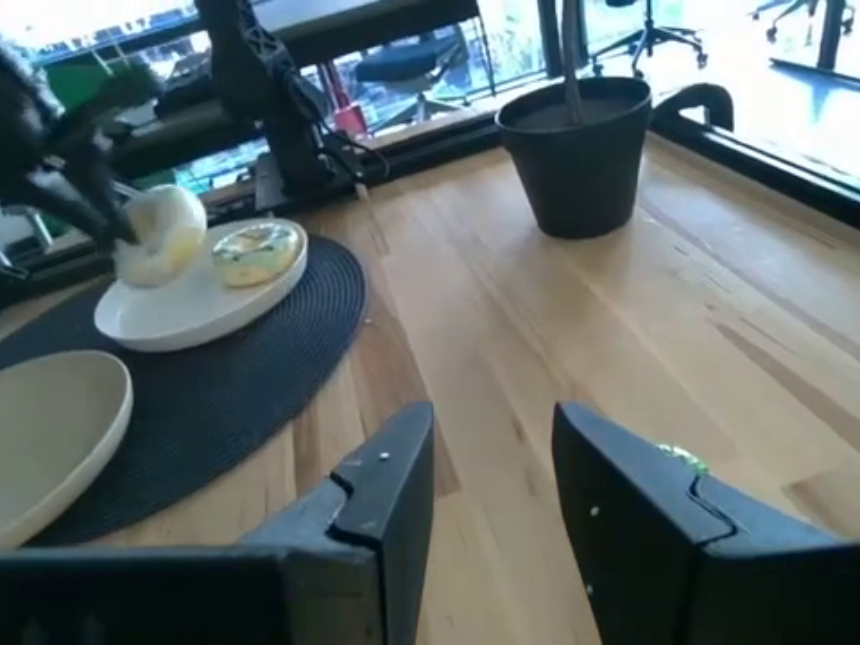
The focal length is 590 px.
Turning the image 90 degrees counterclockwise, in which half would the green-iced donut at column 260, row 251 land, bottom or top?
bottom
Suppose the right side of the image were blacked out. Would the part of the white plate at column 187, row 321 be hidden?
no
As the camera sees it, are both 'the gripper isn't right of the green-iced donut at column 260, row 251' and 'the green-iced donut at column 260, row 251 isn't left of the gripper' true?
no
